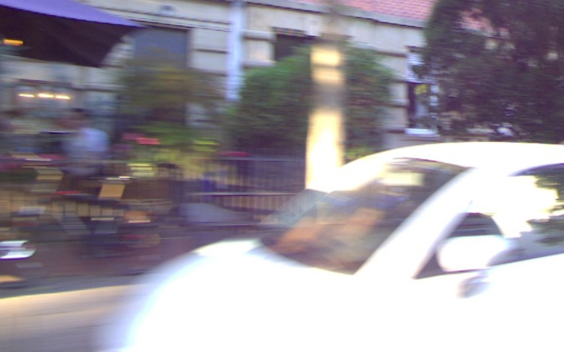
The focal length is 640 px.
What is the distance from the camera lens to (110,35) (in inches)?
394

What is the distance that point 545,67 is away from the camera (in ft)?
31.4

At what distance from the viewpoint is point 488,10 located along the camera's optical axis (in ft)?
33.4

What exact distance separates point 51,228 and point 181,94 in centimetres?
182

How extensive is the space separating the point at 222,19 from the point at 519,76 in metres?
6.92

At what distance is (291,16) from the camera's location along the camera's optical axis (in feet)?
49.3

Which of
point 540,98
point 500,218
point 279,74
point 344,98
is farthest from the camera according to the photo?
point 540,98

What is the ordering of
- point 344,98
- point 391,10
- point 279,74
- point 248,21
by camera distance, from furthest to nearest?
point 391,10 > point 248,21 > point 279,74 > point 344,98

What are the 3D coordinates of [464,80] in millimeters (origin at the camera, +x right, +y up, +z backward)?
(3066, 1534, -10449)

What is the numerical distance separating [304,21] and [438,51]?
16.4ft

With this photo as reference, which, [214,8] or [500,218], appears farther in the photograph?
[214,8]

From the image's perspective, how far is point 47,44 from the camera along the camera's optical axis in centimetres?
1196

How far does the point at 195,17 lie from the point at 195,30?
271mm

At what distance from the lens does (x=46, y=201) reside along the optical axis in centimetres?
696

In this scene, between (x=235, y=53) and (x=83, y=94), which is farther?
(x=235, y=53)

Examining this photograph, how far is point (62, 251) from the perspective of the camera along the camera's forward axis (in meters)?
7.13

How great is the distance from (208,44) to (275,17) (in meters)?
1.65

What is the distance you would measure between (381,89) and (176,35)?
7.28 metres

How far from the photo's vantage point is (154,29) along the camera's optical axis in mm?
14256

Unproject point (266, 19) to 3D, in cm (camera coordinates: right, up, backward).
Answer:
(-31, 341, -1483)

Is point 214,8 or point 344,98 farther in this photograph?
point 214,8

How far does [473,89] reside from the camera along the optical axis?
10.6m

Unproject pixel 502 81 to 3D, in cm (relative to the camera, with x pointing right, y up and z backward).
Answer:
(362, 149, -1015)
